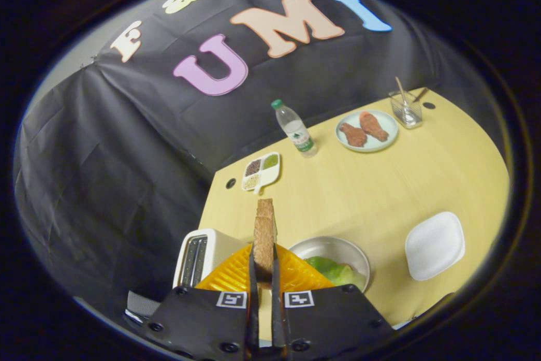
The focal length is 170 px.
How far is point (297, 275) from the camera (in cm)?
9.4
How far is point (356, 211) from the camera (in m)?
0.348
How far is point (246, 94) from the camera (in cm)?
66.7
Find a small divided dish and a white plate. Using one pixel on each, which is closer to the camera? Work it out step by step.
Small divided dish: pixel (263, 168), depth ~ 63.1 cm
White plate: pixel (373, 145), depth ~ 42.5 cm
Depths: 42.5 < 63.1
Answer: white plate
